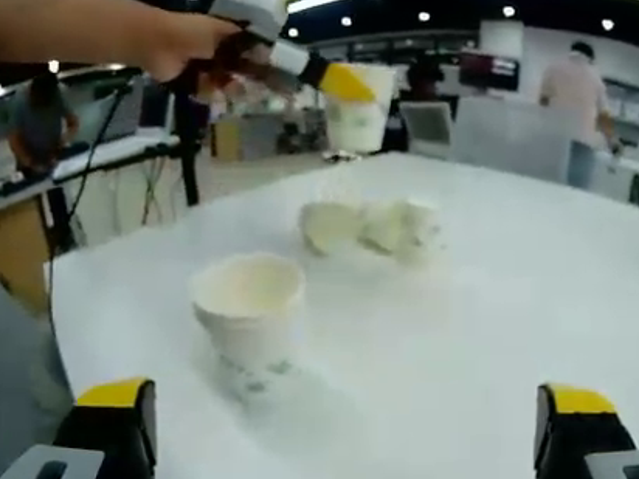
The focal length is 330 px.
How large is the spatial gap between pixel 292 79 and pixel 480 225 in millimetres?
428

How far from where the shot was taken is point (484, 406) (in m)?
0.202

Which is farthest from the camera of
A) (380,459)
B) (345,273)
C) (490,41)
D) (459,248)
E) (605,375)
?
(490,41)

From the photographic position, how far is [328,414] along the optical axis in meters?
0.213

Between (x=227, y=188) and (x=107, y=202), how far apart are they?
338.7 centimetres

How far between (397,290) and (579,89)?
2345mm

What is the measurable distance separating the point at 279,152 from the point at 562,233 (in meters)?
5.649

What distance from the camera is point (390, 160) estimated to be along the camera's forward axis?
1120 mm

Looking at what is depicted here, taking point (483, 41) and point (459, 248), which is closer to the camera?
point (459, 248)

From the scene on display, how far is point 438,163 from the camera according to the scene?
1.090 meters

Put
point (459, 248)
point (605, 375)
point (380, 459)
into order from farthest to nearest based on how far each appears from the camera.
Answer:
point (459, 248) → point (605, 375) → point (380, 459)

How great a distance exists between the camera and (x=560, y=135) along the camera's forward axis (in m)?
0.839

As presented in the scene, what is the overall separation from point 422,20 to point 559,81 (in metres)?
4.004

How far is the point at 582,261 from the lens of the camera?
0.396 metres

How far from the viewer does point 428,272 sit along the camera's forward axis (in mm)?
398

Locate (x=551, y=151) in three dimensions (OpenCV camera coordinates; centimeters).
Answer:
(76.7, -30.0, 87.0)

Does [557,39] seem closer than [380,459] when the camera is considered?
No

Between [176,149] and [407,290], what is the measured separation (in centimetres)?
51.3

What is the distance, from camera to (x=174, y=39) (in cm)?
24.3

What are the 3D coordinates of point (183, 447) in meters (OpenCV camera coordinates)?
(-0.097, 0.143, 0.181)

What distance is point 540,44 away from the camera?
3.529 meters

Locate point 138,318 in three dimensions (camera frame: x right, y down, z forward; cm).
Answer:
(-20.2, 8.6, 31.8)

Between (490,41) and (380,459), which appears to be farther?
(490,41)
